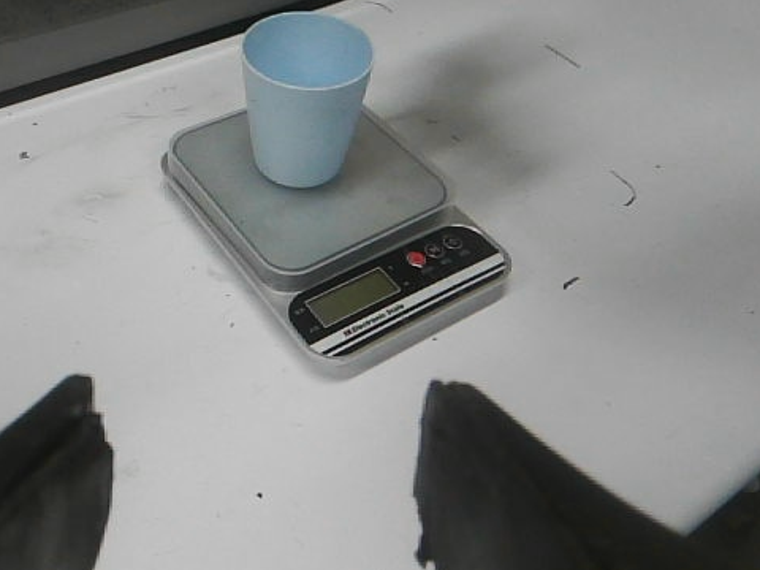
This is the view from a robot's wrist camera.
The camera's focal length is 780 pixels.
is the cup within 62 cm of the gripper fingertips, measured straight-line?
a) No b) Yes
b

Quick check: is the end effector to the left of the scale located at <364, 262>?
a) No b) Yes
b

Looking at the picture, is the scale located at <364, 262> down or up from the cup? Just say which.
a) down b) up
a

